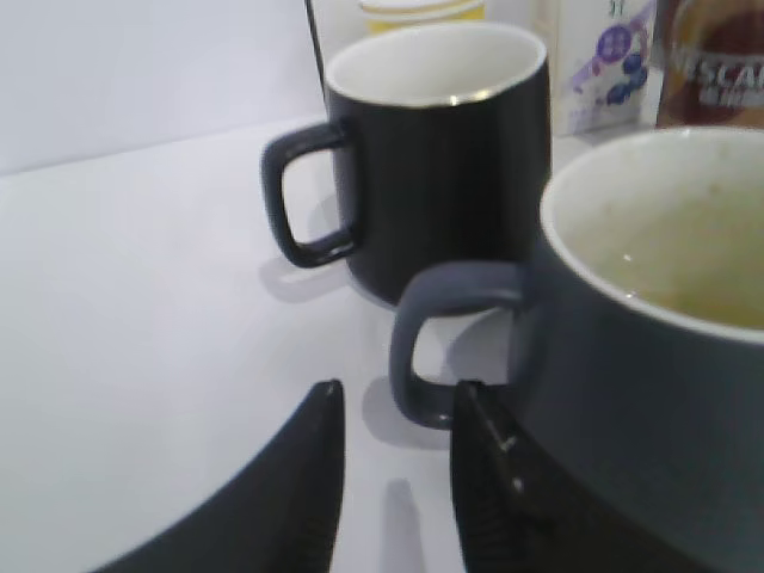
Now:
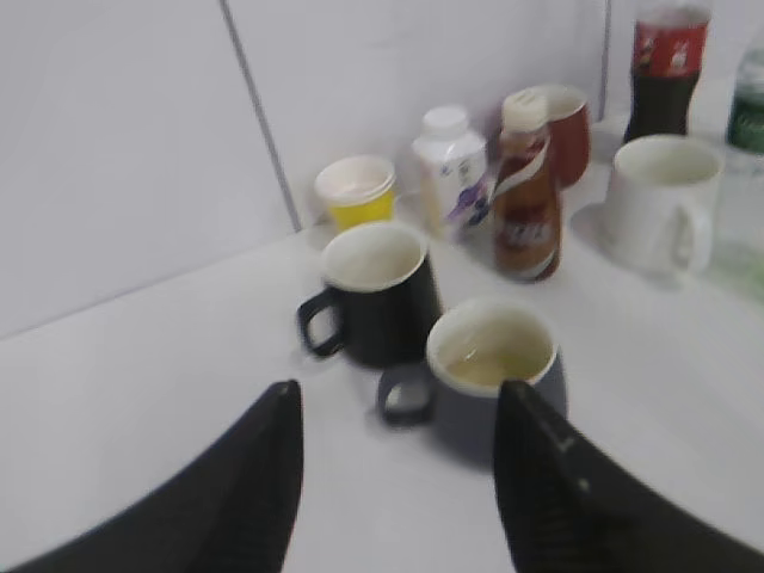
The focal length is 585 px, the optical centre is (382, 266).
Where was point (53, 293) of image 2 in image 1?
out of view
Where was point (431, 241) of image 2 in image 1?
hidden
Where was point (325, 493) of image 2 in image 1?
hidden
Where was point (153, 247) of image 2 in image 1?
[100, 96]
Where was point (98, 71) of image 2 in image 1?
out of view
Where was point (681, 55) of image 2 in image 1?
out of view
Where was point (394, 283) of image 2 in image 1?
[470, 98]
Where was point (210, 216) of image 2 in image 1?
[191, 58]
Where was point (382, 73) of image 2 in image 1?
out of view
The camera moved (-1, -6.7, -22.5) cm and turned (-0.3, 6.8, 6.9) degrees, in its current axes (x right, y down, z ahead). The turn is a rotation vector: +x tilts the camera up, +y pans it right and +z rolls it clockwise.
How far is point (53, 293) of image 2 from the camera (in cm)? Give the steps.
Match in image 1: out of view, so can't triangulate
Estimated depth ≈ 56.0 cm
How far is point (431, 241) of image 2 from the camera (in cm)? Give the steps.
Match in image 1: hidden, so can't triangulate
Estimated depth ≈ 58.7 cm
